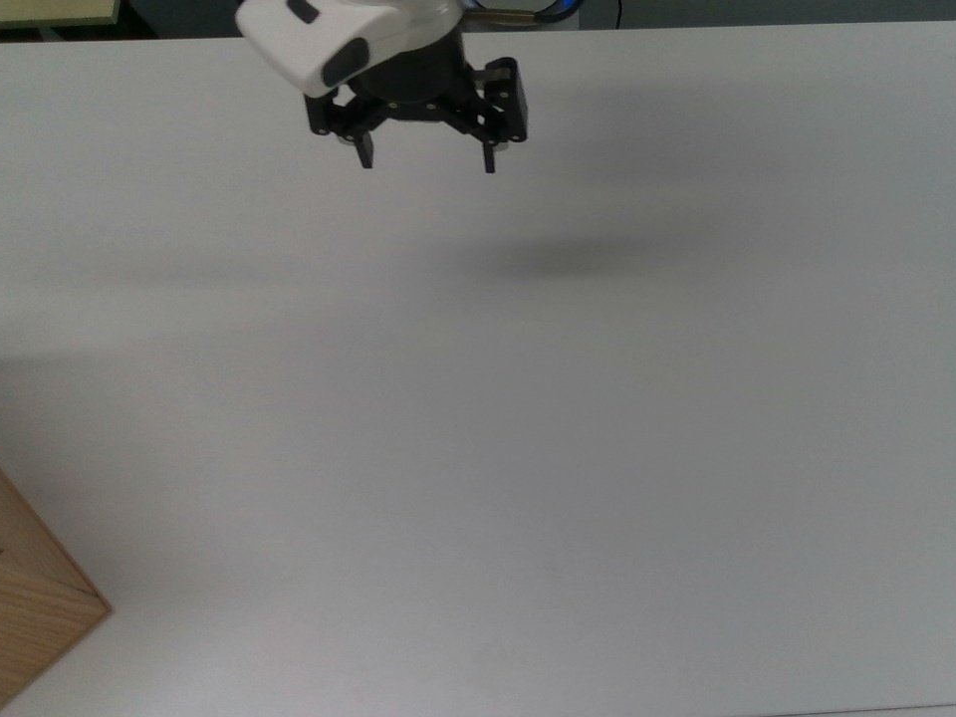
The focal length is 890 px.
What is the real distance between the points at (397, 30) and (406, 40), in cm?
1.4
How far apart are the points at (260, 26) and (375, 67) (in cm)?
7.2
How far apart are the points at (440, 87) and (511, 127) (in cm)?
7.6
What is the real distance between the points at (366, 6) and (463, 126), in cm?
15.0
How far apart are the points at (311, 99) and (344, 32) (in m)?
0.14
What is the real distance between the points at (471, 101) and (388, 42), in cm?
13.5
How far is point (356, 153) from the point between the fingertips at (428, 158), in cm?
5.4
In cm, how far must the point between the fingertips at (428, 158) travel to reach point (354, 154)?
5.6
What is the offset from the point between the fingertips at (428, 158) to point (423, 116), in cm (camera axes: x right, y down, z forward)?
0.9, -1.4, -6.8
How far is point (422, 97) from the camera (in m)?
0.56
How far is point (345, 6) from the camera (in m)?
0.47
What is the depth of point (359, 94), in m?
0.59
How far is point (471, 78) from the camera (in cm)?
59.2
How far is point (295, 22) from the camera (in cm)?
47.7
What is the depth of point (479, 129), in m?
0.63
